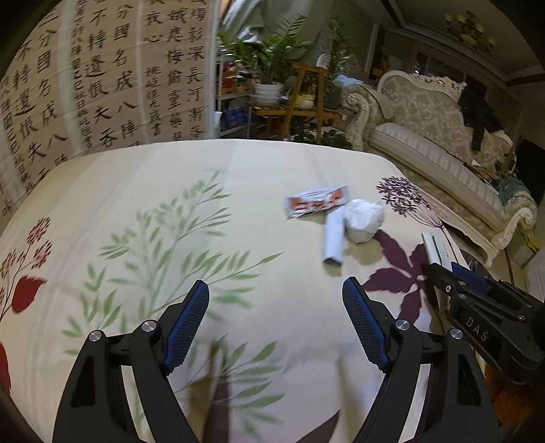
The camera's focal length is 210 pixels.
Depth estimate for the spot at pixel (155, 276), please. In centimeters, please.
=> 14.9
How far is the spot at pixel (113, 151) from where the picture was taken, in centimeters?
=> 30.0
Work out how far the spot at pixel (294, 329) is from the spot at pixel (155, 276). In centimeters, please.
=> 11.8
